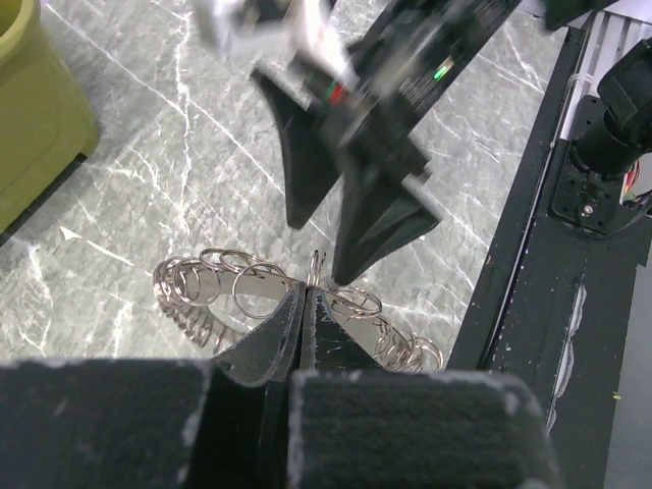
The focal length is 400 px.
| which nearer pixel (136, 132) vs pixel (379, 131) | pixel (379, 131) |
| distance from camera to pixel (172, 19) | 57.4 cm |
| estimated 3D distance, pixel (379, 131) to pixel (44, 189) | 43.8 cm |
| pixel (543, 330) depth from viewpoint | 39.7 cm |
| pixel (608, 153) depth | 43.4 cm |
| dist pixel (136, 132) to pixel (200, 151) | 8.7 cm |
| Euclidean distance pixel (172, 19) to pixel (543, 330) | 63.0 cm |
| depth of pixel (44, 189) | 45.2 cm |
